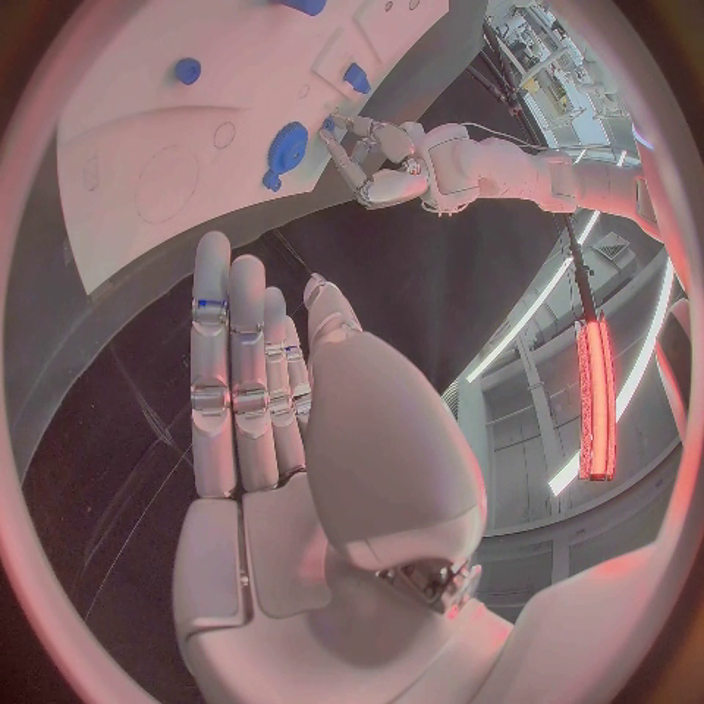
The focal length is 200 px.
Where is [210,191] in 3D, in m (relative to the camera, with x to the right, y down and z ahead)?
(-0.144, -0.136, 0.156)

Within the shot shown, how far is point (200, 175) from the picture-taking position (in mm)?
130

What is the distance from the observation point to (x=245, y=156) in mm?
160

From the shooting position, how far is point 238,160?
0.16 m

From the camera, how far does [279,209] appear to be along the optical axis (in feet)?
1.06

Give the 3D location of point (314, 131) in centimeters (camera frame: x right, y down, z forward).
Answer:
(-4.4, -25.1, 21.5)

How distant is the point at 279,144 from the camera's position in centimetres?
17.5

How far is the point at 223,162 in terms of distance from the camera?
142mm

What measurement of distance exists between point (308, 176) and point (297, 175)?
0.04 meters

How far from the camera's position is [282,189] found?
0.27 meters

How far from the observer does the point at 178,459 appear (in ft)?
1.61

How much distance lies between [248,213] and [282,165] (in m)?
0.09

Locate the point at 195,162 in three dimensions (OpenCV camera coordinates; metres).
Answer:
(-0.133, -0.135, 0.115)

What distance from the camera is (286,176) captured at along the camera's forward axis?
0.26m
